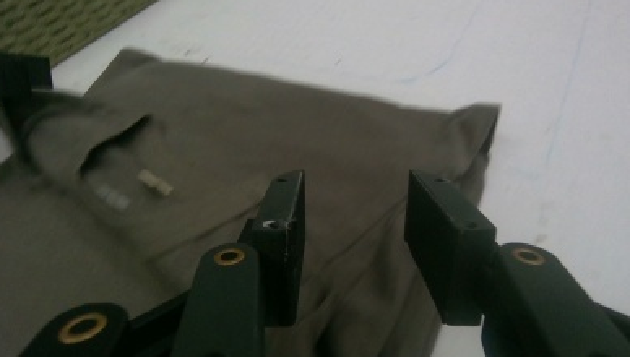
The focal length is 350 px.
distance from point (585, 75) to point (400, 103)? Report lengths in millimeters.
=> 105
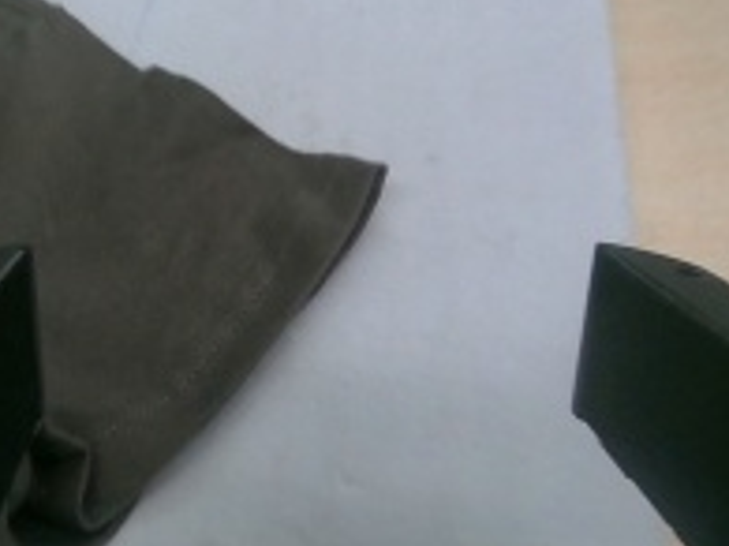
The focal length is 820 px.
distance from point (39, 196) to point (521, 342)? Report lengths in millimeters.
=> 118
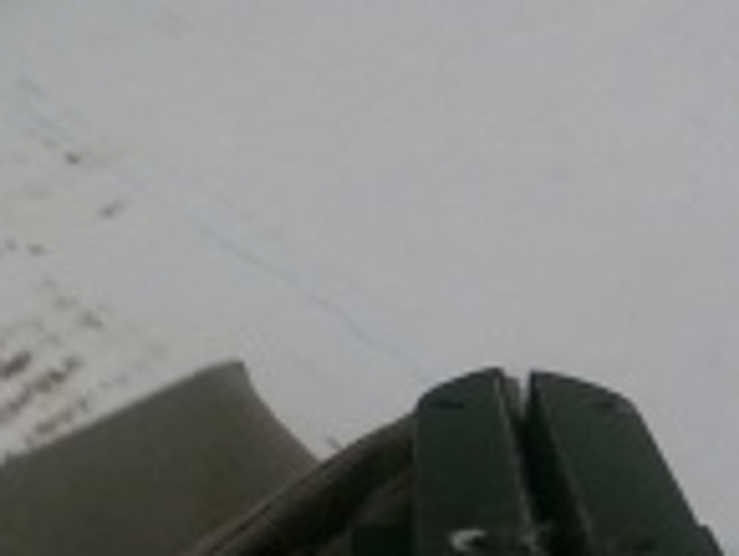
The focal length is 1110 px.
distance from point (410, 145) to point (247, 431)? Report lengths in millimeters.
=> 110
